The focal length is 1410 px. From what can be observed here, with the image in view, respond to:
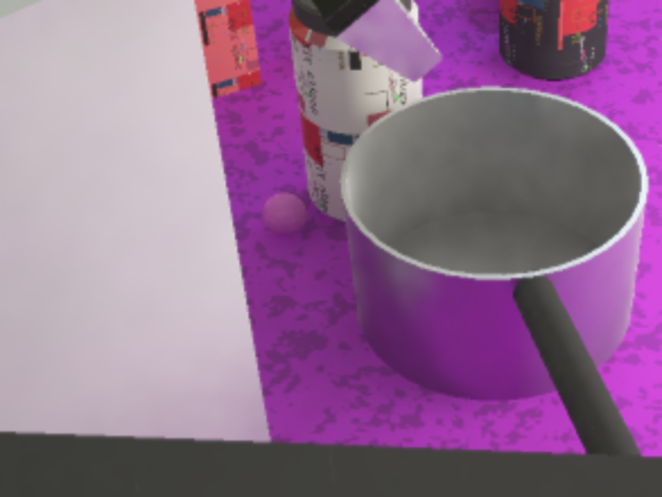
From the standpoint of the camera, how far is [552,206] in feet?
2.91

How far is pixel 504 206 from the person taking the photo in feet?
2.96

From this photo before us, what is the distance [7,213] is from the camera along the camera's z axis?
1.918 ft

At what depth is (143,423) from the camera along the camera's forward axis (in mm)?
697

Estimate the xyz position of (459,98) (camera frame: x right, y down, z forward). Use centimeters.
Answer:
(7.7, -9.0, 85.0)

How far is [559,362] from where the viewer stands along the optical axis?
659 mm

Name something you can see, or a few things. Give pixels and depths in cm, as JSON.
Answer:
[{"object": "pot", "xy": [498, 218], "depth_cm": 89.9}, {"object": "ball", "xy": [283, 215], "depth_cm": 88.9}]

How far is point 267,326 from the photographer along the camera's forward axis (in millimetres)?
846

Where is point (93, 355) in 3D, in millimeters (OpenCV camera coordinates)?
(-104, 48, 653)

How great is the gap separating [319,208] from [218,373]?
0.22 m

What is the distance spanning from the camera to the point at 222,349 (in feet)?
2.33

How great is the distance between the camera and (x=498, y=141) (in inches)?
34.24

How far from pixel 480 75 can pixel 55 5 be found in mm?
517
